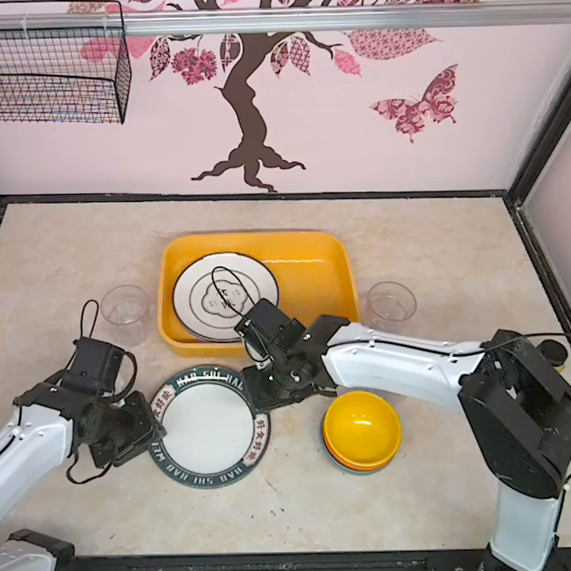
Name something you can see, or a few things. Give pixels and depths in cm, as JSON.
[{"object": "white plate dark green rim", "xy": [216, 437], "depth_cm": 88.5}, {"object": "yellow bottle", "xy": [551, 348], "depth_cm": 87.9}, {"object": "yellow plastic bin", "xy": [314, 271], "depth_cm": 109.8}, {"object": "yellow upturned bowl", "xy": [362, 432], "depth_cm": 87.0}, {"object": "black wire basket", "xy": [51, 77], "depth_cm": 81.3}]
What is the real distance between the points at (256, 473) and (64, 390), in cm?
35.9
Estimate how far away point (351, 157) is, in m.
1.225
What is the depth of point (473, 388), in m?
0.491
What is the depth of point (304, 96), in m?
1.100
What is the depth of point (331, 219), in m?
1.202
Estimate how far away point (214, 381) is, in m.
0.944
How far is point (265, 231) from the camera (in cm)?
119.4
